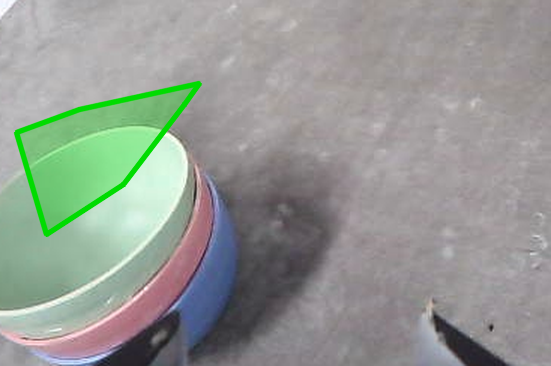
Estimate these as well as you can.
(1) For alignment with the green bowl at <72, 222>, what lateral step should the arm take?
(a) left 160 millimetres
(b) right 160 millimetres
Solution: (a)
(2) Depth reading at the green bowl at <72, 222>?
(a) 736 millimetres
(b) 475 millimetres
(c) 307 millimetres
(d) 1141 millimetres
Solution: (b)
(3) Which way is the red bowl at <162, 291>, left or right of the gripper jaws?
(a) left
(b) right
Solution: (a)
